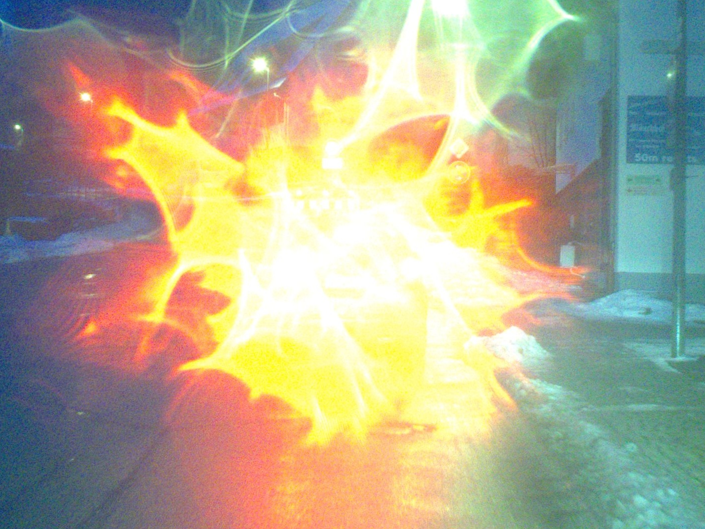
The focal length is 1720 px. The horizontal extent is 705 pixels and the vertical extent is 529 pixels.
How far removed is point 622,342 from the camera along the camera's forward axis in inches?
778

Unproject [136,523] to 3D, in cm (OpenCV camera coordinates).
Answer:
(-113, 135, 903)

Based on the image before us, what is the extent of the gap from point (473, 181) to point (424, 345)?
27.4 meters

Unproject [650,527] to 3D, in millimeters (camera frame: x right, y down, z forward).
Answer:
(1425, 1250, 8189)

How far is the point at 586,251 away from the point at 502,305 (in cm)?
819

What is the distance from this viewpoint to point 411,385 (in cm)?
1715

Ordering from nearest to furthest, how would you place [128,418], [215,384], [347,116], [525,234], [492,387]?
[128,418], [492,387], [215,384], [525,234], [347,116]

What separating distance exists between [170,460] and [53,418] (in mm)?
2236

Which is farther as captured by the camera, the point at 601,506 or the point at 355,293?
the point at 355,293

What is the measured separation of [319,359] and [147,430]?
15.0 ft

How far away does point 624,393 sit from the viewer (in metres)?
14.7

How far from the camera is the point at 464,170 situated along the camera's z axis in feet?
146

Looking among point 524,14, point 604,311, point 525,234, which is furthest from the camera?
point 524,14

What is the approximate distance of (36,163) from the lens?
7357 cm

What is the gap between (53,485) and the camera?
10.5 meters

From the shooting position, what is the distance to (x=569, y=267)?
3674cm

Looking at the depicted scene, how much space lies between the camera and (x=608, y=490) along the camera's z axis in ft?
32.2

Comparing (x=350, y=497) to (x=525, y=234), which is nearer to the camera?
(x=350, y=497)

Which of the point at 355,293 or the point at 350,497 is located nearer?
the point at 350,497

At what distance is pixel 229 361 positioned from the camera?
17472 millimetres

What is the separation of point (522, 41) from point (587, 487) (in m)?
42.9

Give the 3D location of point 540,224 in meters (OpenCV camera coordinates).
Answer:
(4.03, -0.85, 36.83)

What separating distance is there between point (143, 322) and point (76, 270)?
14082mm
